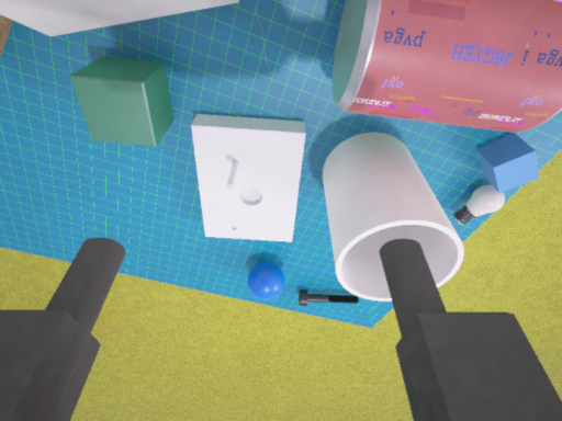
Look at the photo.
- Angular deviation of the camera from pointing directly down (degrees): 40°
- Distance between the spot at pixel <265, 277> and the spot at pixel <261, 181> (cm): 11 cm
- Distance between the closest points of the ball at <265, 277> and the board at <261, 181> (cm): 4 cm
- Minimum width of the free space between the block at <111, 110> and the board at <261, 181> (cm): 2 cm
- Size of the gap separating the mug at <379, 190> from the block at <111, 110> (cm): 12 cm
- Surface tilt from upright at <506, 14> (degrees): 54°
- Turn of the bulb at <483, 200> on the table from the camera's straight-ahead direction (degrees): 33°
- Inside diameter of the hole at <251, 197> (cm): 2 cm
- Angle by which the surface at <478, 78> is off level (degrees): 5°
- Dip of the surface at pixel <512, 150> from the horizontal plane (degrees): 90°
